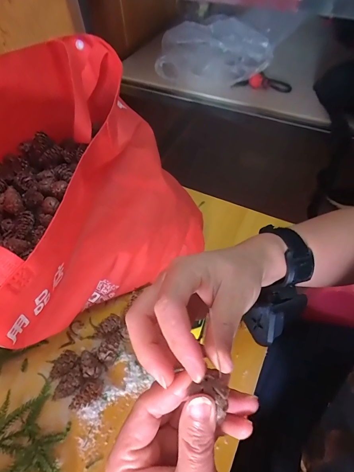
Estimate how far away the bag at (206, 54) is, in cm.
59.9
